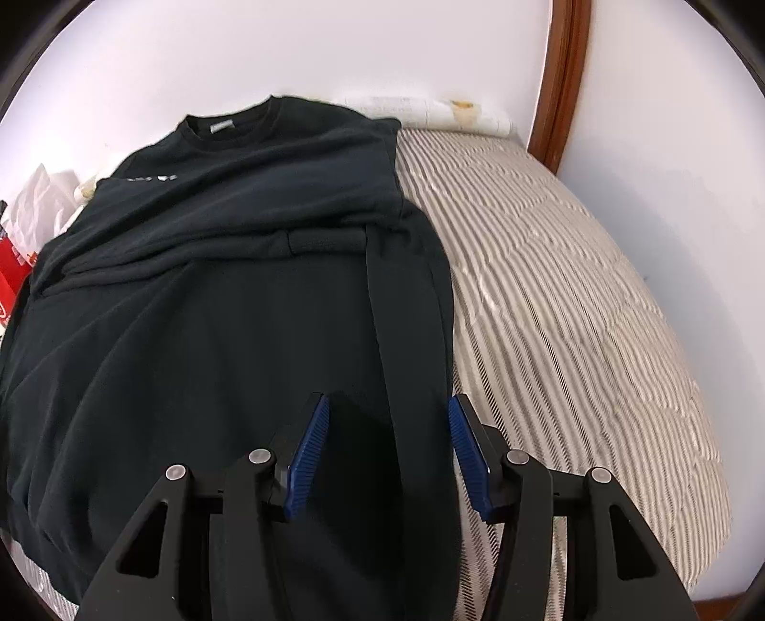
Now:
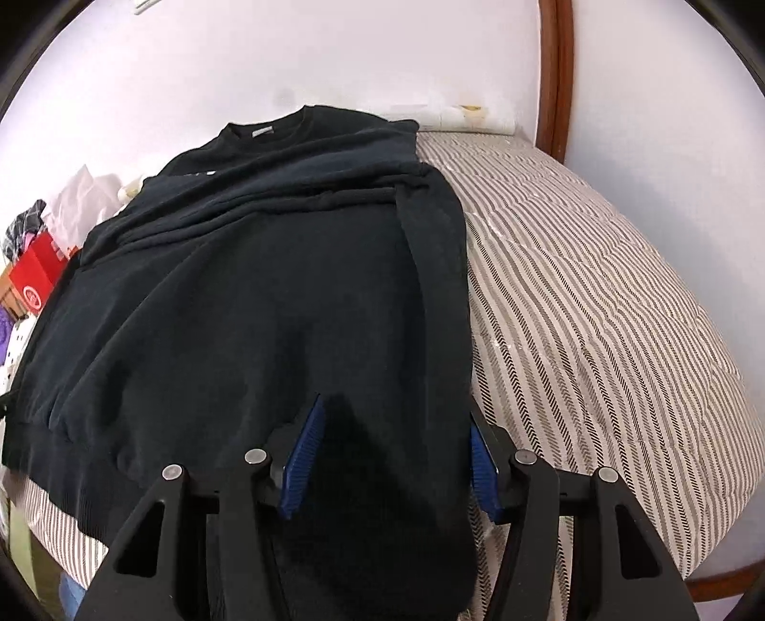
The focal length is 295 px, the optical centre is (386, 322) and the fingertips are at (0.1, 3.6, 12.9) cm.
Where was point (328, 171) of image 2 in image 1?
[291, 204]
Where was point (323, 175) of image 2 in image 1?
[285, 209]
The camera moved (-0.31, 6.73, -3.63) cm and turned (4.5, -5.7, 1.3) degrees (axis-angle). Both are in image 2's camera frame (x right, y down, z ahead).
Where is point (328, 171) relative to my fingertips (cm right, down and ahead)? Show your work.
In image 1: (291, 204)
Lens distortion: too large to triangulate
Depth by eye ~ 24.4 cm
Right of the camera ~ -5.3 cm
Down from the camera ~ -14.0 cm
From the fingertips = (right, down, depth) - fingertips = (-5.3, -14.0, 24.4) - (0.1, 3.6, 12.9) = (-5.4, -17.6, 11.5) cm
Is that point where the fingertips would close? no
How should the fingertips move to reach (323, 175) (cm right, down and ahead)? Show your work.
In image 1: (285, 209)
Lens distortion: too large to triangulate
Depth by eye ~ 23.2 cm
Right of the camera ~ -5.5 cm
Down from the camera ~ -13.0 cm
From the fingertips = (right, down, depth) - fingertips = (-5.5, -13.0, 23.2) - (0.1, 3.6, 12.9) = (-5.6, -16.6, 10.3) cm
Is that point where the fingertips would close? no
